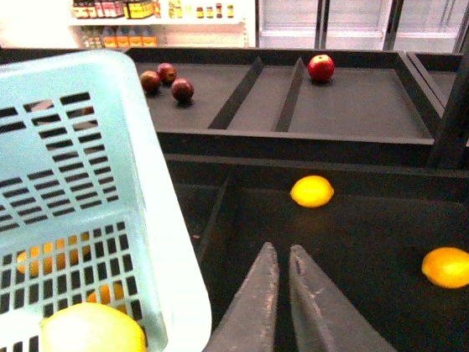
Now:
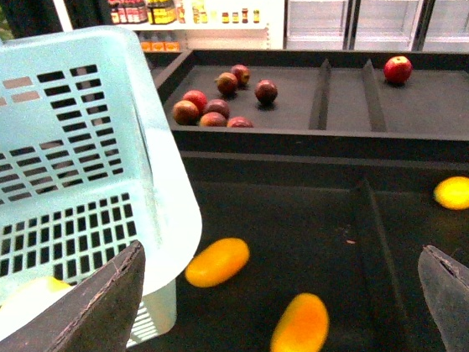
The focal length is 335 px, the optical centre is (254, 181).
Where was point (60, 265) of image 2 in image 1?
[51, 304]
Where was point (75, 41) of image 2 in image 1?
[66, 68]
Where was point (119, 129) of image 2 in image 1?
[114, 157]
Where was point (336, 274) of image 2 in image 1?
hidden
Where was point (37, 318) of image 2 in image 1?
on the gripper
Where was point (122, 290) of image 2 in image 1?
on the gripper
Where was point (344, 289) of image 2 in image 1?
hidden
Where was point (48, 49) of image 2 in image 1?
[35, 77]
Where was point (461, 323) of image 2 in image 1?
on the gripper
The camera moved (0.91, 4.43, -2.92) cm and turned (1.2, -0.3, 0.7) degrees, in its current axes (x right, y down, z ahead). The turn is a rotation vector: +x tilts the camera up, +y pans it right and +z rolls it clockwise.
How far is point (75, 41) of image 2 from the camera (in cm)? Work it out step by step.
Match in image 1: (66, 68)
Lens distortion: small
Without the rotation = (66, 68) rotated by (-1.2, 0.3, -0.7) degrees = (68, 78)
Shift in y = 78 - 41 = 37 px
Pixels from centre = 78 - 181 = -103 px
Depth = (focal length * move down - pixels from centre * move ahead) / shift = (335 * 4.43 - (-103) * (-2.92)) / 37 = (1484.05 - 300.76) / 37 = 1183.29 / 37 = 32.0 cm
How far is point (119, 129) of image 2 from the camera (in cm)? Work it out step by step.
Match in image 1: (114, 157)
Lens distortion: small
Without the rotation = (114, 157) rotated by (-1.2, 0.3, -0.7) degrees = (116, 166)
Shift in y = 166 - 129 = 37 px
Pixels from centre = 166 - 181 = -15 px
Depth = (focal length * move down - pixels from centre * move ahead) / shift = (335 * 4.43 - (-15) * (-2.92)) / 37 = (1484.05 - 43.8) / 37 = 1440.25 / 37 = 38.9 cm
